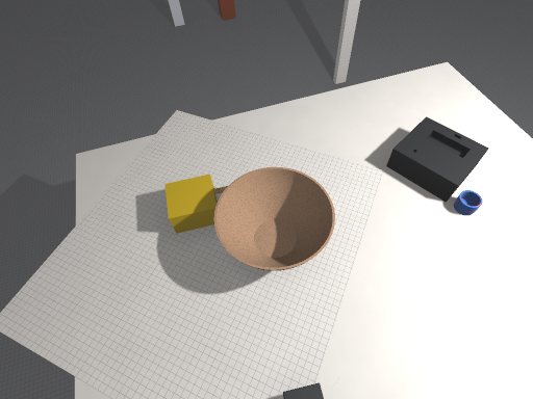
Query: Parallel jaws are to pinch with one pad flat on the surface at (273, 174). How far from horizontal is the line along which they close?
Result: approx. 23°
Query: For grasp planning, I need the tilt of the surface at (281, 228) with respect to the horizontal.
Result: approx. 0°
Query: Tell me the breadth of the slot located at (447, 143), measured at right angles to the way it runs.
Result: approx. 3 centimeters
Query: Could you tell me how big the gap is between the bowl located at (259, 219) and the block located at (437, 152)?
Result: approx. 17 centimeters
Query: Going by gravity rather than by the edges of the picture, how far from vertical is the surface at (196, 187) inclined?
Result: approx. 90°
